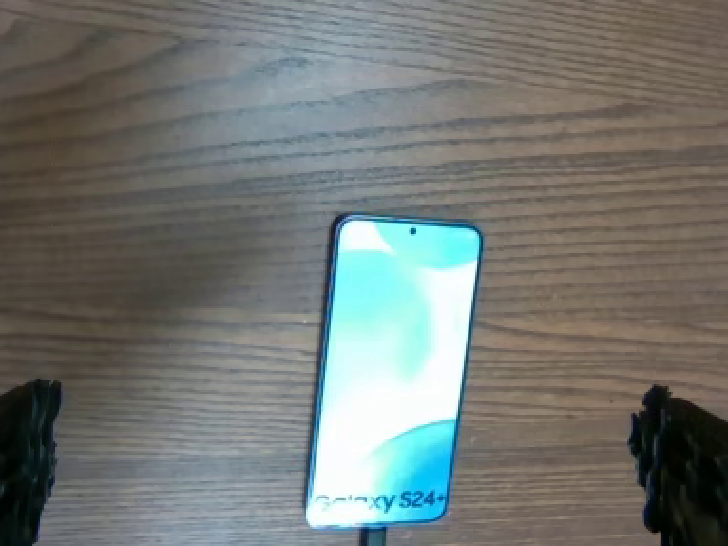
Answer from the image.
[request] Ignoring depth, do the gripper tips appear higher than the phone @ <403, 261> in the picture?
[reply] No.
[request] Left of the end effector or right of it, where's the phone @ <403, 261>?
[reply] Right.
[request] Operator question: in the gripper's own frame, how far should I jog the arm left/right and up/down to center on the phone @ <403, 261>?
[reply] Right by 2.5 centimeters; down by 8.3 centimeters.
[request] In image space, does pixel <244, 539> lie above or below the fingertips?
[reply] Below.
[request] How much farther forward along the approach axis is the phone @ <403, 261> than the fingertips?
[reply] 18.4 centimeters.
